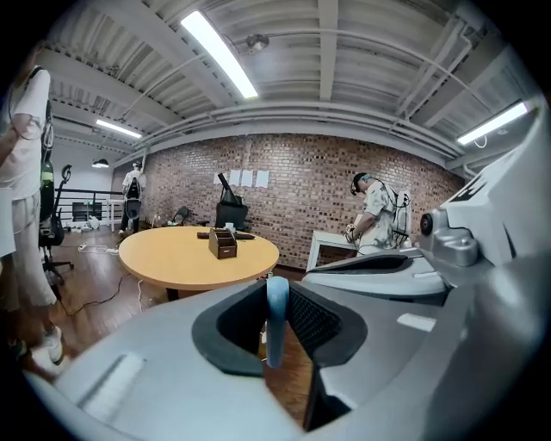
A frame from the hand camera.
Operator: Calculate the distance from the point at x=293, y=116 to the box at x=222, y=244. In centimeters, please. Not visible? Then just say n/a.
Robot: 229
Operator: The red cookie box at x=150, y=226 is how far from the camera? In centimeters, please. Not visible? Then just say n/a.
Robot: n/a
